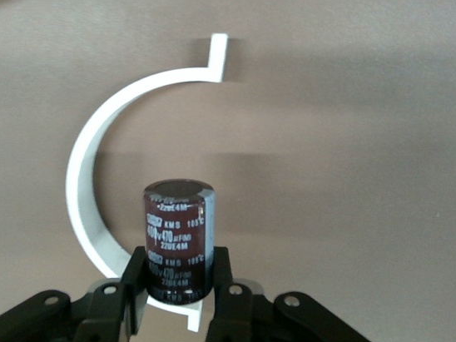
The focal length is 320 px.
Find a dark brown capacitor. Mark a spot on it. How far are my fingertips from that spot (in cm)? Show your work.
Where the fingertips would meet: at (180, 276), depth ≈ 16.4 cm
Dark brown capacitor: at (178, 239), depth ≈ 12.3 cm
Ahead = object depth − fingertip depth = 12.3 − 16.4 = -4.1 cm
Right of the fingertips ≈ 0.2 cm
Down from the fingertips ≈ -3.0 cm
Straight-line distance = √(ahead² + right² + down²) = √((-4.1)² + 0.2² + (-3.0)²) = 5.1 cm
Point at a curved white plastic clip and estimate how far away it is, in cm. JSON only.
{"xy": [81, 194], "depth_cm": 20.4}
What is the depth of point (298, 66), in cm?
19.1
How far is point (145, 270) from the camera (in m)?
0.146
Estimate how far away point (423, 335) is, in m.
0.248
